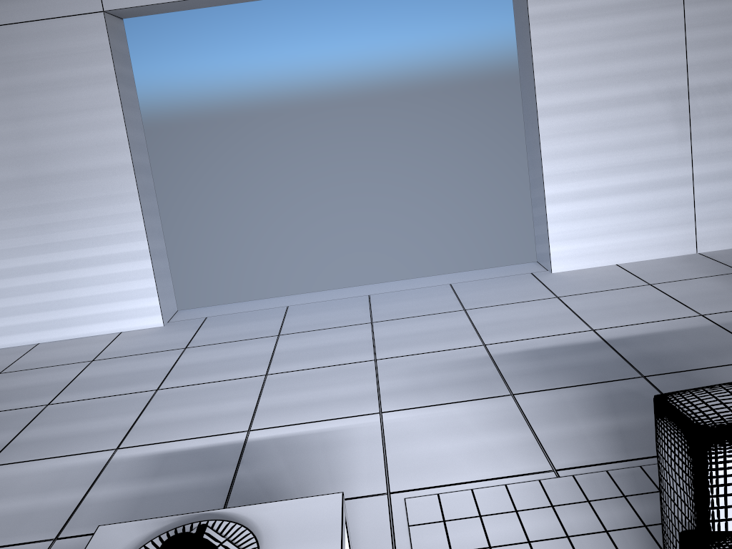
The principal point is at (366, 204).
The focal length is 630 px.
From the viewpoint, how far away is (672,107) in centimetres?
441

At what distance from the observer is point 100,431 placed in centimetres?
305

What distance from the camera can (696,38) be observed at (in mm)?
4342

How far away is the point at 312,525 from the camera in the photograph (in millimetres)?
1542

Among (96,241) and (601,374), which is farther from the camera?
(96,241)

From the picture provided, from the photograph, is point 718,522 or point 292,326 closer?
point 718,522

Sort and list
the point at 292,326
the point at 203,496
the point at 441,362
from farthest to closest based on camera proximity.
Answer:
the point at 292,326, the point at 441,362, the point at 203,496

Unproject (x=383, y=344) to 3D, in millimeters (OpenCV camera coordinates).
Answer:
(102, 814, 3653)

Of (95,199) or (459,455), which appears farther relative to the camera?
(95,199)

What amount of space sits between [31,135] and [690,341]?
14.0ft

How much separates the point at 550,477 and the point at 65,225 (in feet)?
11.9

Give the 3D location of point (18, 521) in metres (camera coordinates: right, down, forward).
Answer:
(-1.32, 1.21, 2.40)

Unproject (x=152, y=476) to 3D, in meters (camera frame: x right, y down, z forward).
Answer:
(-0.88, 1.12, 2.59)

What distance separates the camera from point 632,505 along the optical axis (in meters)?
2.02

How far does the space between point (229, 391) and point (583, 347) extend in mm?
1859

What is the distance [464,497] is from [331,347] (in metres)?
1.64

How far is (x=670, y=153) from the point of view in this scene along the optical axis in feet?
14.6

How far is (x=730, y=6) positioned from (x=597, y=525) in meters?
3.77

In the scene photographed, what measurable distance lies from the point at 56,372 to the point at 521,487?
3.03 metres

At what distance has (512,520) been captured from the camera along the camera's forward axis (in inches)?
79.9

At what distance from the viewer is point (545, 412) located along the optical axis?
105 inches

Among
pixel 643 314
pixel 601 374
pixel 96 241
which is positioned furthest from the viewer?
pixel 96 241

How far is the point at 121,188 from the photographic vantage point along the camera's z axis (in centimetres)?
440
